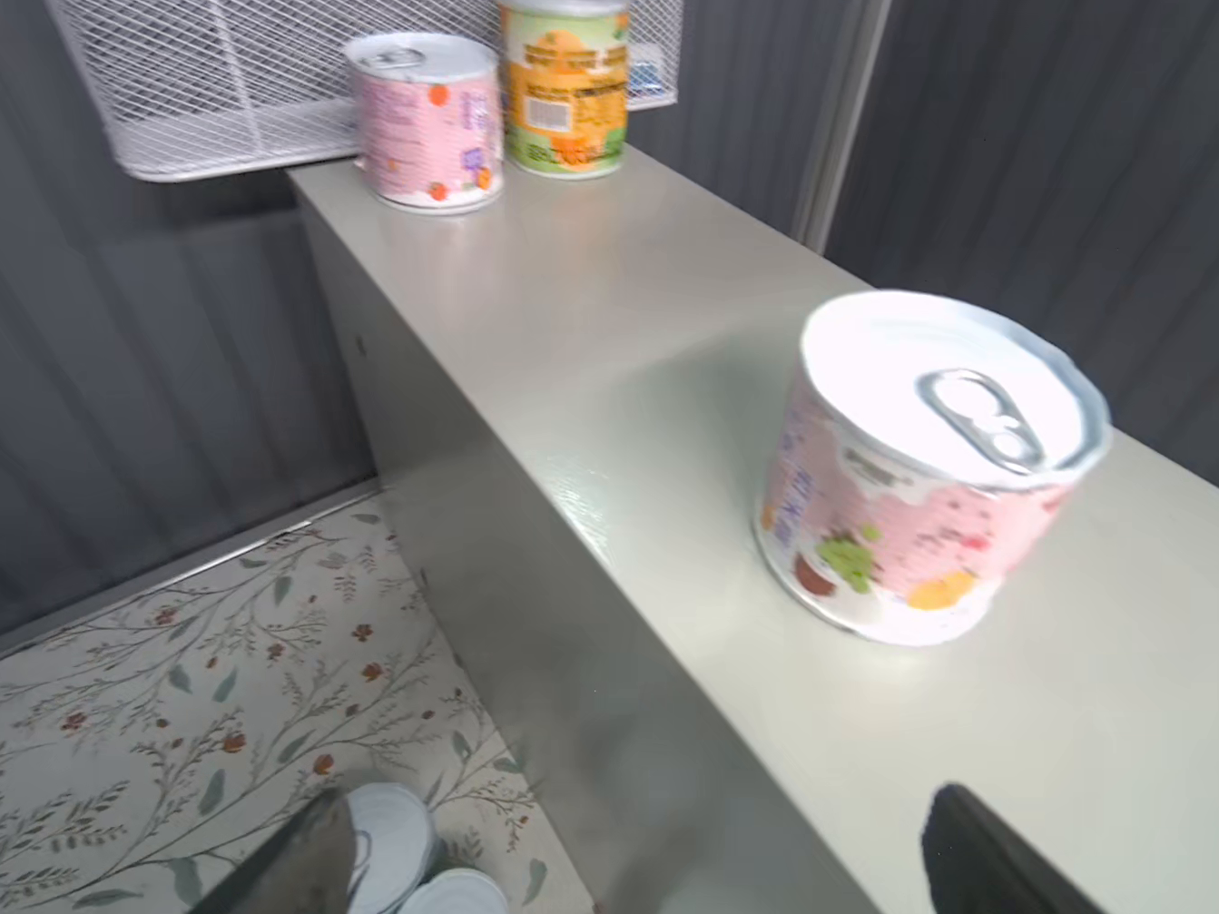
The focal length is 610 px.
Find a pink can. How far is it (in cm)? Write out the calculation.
Pixel: (423, 75)
Opposite edges: (362, 128), (499, 116)
Span in pixels = √((499 - 362)² + (128 - 116)²) = 138 px
Actual span ≈ 6.9 cm
Depth = focal length × actual span / span in pixels = 610 × 6.9 / 138 = 30.5 cm
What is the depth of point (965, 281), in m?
0.785
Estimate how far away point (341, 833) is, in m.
0.091
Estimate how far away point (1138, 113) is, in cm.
59.0
